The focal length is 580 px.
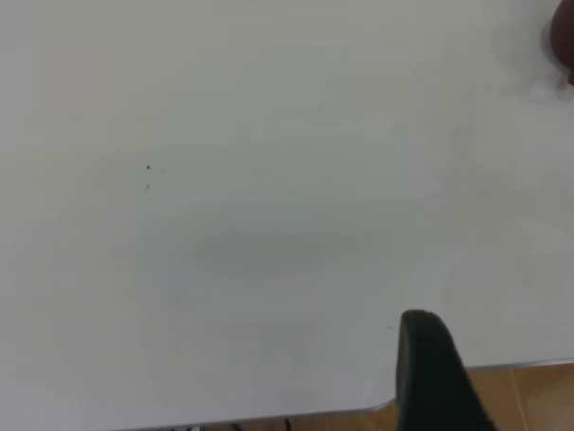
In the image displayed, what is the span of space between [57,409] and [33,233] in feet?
0.51

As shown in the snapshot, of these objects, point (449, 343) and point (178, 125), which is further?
point (178, 125)

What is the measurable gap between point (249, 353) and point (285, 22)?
348mm

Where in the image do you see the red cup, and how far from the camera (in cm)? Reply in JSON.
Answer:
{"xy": [572, 42], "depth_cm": 55.2}

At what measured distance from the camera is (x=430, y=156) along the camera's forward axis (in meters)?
0.54

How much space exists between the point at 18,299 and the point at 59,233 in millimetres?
64

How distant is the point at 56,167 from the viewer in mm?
543

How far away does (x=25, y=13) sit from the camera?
2.051 ft

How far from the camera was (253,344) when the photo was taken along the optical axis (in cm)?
46.7

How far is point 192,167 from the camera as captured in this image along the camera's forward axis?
53.8cm

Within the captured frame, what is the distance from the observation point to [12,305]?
487mm

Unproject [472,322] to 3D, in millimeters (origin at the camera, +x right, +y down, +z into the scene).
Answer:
(150, 87, 469)

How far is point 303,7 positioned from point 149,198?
0.27 metres

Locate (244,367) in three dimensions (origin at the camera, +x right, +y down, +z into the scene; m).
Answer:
(-0.033, 0.121, 0.460)

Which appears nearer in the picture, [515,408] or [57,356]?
[57,356]

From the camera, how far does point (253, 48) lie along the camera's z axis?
59.7cm

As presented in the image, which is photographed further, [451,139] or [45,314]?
[451,139]

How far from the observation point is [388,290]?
1.582ft
